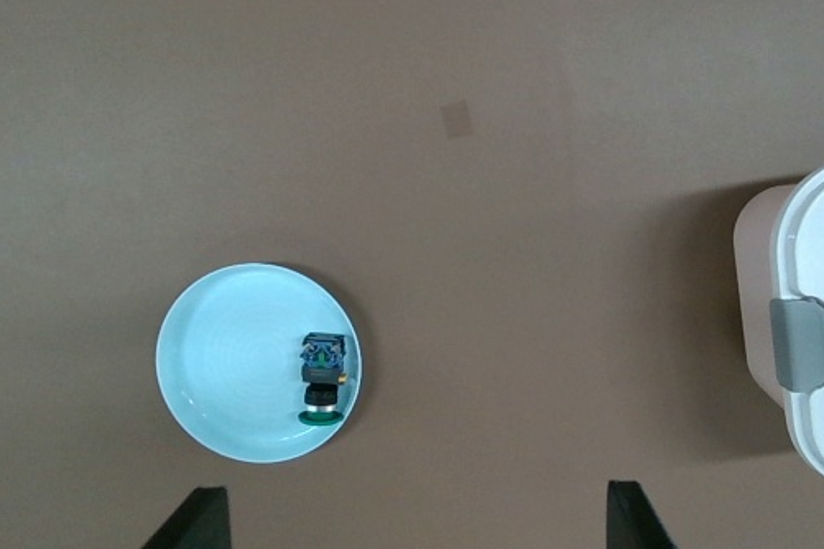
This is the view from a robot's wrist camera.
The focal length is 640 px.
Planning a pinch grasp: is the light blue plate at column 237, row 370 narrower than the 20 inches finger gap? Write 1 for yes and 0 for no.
1
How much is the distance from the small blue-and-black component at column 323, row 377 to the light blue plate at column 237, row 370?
about 3.6 inches
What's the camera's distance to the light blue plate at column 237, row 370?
about 23.1 inches
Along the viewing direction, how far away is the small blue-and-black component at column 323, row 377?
about 21.9 inches
